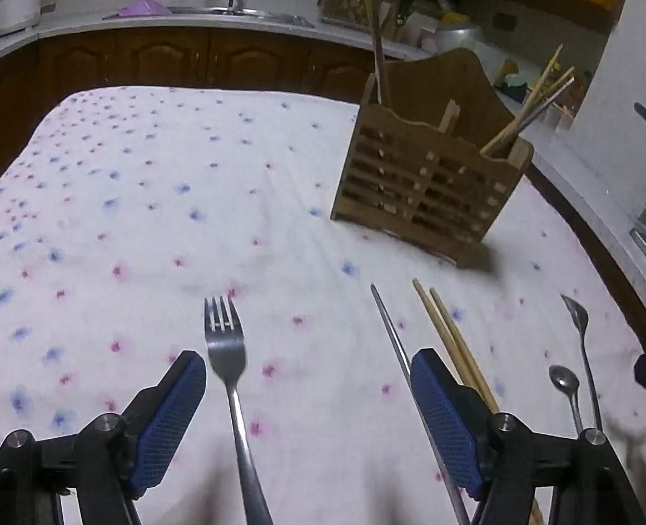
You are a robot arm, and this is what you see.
Taking depth into account, the surface at [374, 98] and the fork at [239, 415] are 24 centimeters apart.
The fork at [239, 415] is at a depth of 17 centimeters.
From where the picture was taken, the surface at [195, 455] is about 15 centimeters away.
The distance from the camera to the surface at [525, 291] is 32 centimeters.
Between the surface at [422, 13] and the surface at [223, 80], the one that lies farther from the camera is the surface at [422, 13].
When the surface at [374, 98] and the surface at [74, 103] are compared by distance to the camera, the closer is the surface at [374, 98].
The vector from the surface at [157, 451] to the surface at [223, 80] has a length of 128 centimeters.
The 3D distance between the surface at [525, 291] and the surface at [422, 13] comes to 175 centimeters.
